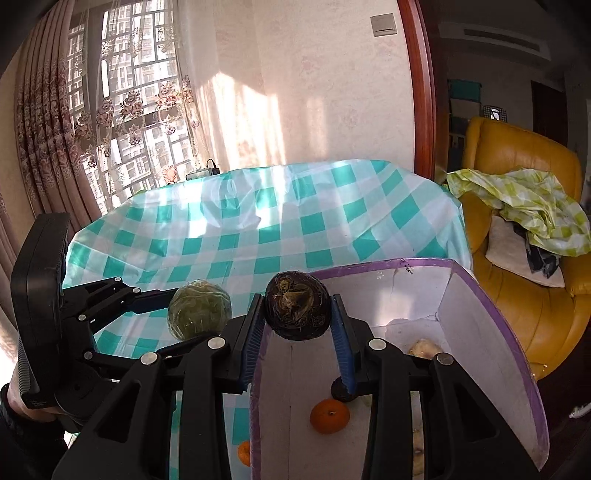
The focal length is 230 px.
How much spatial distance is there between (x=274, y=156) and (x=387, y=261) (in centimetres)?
106.0

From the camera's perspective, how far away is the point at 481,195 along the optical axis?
80.5 centimetres

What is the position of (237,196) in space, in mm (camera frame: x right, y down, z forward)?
(-168, -139, 620)

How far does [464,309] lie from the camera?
0.231m

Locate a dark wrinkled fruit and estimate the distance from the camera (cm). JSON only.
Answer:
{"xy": [297, 305], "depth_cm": 10.6}

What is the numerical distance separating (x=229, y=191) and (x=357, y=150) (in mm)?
509

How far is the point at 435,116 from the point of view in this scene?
0.517m

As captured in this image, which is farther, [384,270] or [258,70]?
[258,70]

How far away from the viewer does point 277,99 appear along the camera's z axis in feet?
3.127

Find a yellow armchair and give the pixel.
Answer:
(517,281)

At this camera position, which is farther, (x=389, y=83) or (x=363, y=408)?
(x=389, y=83)

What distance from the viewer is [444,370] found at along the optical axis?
0.057 m

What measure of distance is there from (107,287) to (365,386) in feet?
0.699

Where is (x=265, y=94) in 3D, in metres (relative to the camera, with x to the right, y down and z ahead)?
(-0.162, -0.783, 0.986)

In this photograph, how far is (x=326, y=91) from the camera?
2.472 ft

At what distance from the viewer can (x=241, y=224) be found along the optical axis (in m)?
0.620

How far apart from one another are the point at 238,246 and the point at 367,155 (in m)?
0.579

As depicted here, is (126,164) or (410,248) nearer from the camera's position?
(410,248)

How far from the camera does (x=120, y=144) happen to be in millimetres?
918
